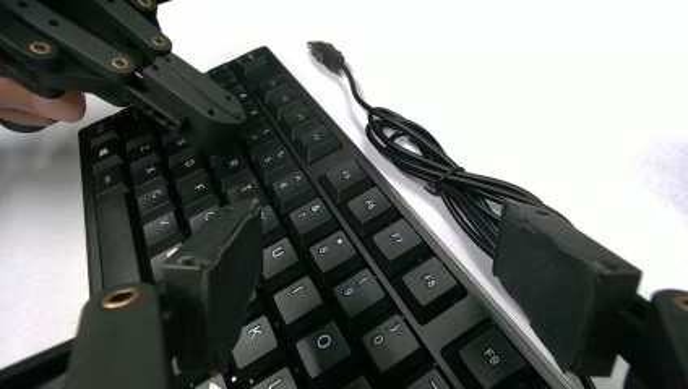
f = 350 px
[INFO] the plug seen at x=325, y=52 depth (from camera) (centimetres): 23.7
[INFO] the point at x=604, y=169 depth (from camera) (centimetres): 16.2
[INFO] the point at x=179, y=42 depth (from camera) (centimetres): 29.2
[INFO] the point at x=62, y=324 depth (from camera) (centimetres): 15.0
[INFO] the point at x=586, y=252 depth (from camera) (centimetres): 6.8
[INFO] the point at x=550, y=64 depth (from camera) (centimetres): 21.3
